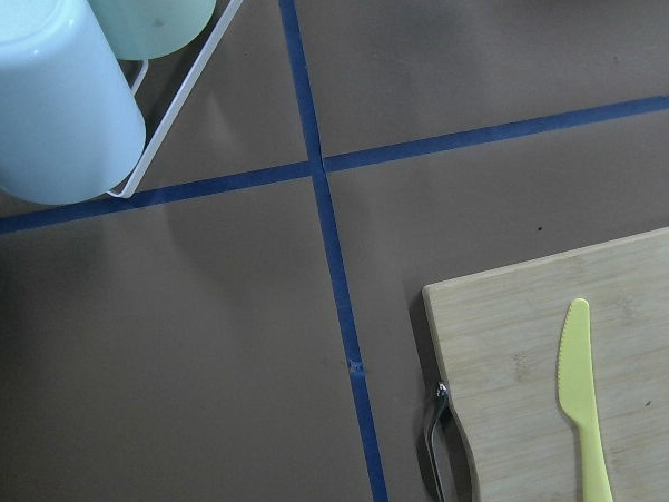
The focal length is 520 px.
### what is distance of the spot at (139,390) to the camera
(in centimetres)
That's 34.0 cm.

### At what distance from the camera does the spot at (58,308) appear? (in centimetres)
Roughly 33.9 cm from the viewpoint.

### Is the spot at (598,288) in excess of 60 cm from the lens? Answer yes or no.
No.

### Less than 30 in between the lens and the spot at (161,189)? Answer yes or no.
Yes.

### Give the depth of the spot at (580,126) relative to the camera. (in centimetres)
34.3 cm, roughly.

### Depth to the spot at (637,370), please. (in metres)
Around 0.333 m.

